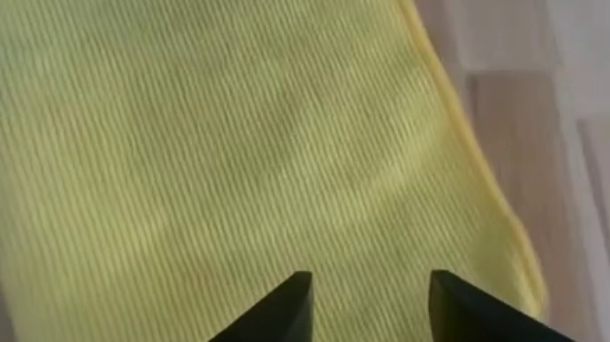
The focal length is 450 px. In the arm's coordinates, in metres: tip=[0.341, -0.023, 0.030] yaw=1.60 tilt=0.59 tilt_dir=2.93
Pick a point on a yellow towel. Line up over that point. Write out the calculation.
Yellow towel: at (216, 139)
Spot straight below the gripper: (342, 294)
Gap right in the picture ≈ -0.043 m
Gap up in the picture ≈ 0.051 m
Picture right, in the arm's axes = (cos(yaw), sin(yaw)) = (cos(1.60), sin(1.60)) = (-0.029, 1.000)
Picture up, in the arm's axes = (-sin(yaw), cos(yaw)) = (-1.000, -0.029)
Move = gap right × picture right + gap up × picture up = -0.043 × (-0.029, 1.000) + 0.051 × (-1.000, -0.029) = (-0.050, -0.044) m
Target = tip + move = (0.341, -0.023) + (-0.050, -0.044) = (0.291, -0.067) m
Distance to move = √((-0.050)² + (-0.044)²) = 0.067 m
Lined up to begin with (within 0.02 m)? 0.067 ≥ 0.02, so no
